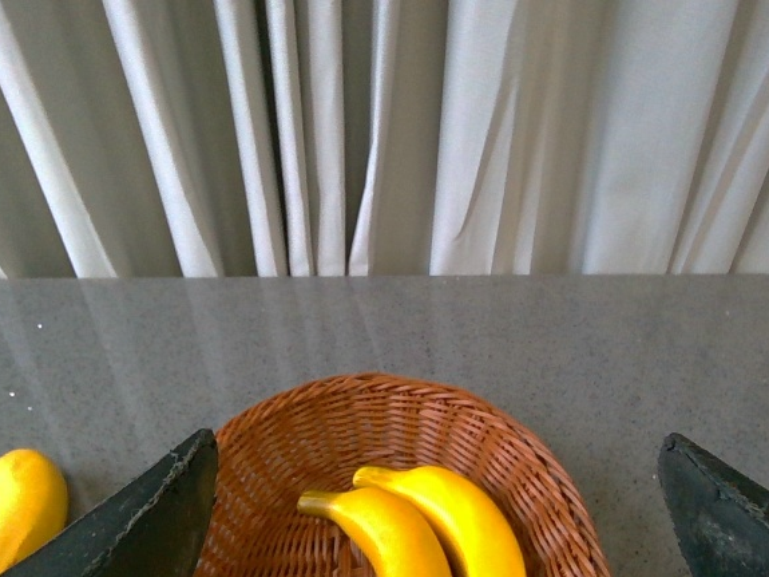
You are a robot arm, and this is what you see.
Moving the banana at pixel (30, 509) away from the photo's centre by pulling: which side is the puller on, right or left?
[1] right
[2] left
2
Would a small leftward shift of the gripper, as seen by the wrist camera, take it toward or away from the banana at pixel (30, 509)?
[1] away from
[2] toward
2
